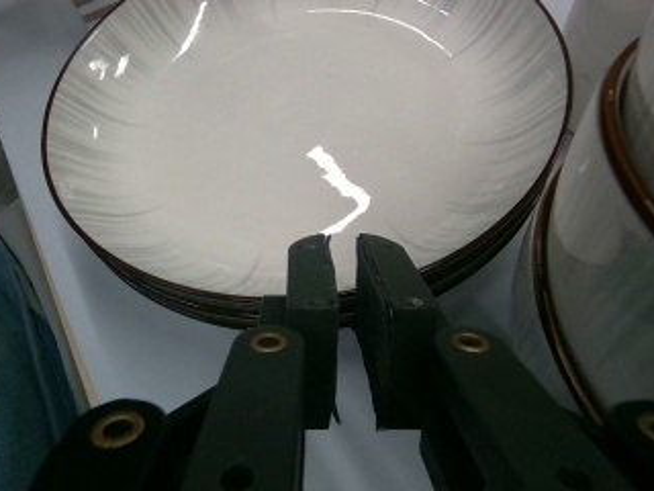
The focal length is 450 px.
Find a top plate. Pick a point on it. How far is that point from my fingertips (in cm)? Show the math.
Where the fingertips would meet: at (340, 271), depth ≈ 11.2 cm
Top plate: at (262, 123), depth ≈ 18.8 cm
Ahead = object depth - fingertip depth = 18.8 - 11.2 = 7.6 cm
Right of the fingertips ≈ -2.7 cm
Down from the fingertips ≈ -5.8 cm
Straight-line distance = √(ahead² + right² + down²) = √(7.6² + (-2.7)² + (-5.8)²) = 9.9 cm
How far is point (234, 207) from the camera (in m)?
0.167
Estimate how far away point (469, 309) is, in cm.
15.0
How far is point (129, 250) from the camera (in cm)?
14.6
